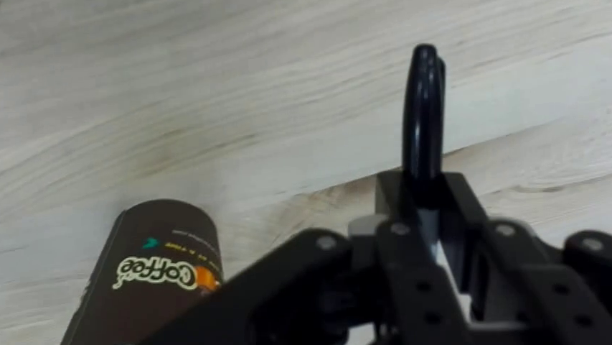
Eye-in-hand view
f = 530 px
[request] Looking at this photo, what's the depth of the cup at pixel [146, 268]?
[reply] 9.8 in.
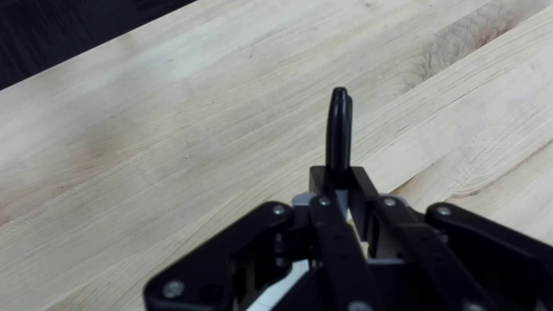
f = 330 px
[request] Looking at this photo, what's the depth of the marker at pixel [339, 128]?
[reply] 6.2 in.
